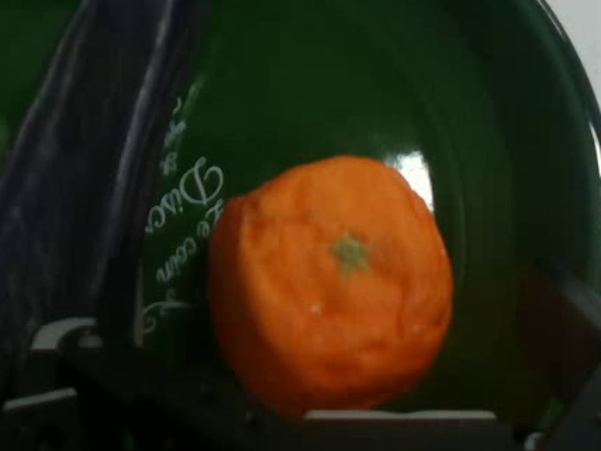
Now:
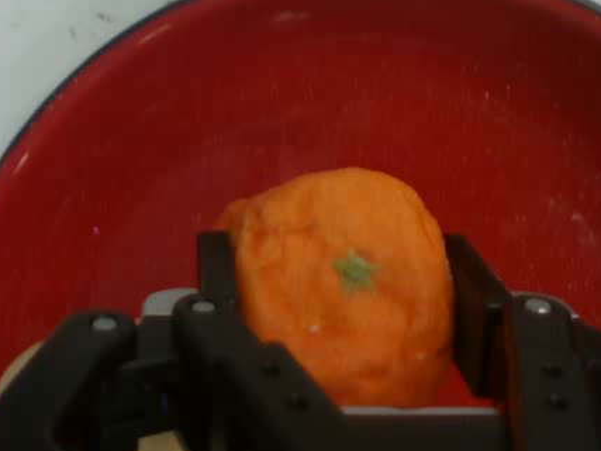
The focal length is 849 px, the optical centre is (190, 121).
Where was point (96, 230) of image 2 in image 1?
out of view
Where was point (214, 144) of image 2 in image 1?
out of view
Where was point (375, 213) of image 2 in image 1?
moved
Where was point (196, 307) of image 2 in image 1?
on the gripper
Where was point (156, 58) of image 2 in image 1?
out of view
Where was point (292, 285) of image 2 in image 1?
moved
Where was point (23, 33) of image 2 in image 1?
out of view
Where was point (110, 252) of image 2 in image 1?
out of view
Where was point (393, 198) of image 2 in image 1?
moved
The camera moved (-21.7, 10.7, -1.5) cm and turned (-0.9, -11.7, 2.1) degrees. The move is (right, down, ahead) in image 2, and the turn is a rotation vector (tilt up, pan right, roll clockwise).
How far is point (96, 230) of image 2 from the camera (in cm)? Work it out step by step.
Match in image 1: out of view, so can't triangulate
Depth ≈ 28.0 cm
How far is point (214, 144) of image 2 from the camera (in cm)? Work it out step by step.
Match in image 1: out of view, so can't triangulate
Depth ≈ 28.5 cm
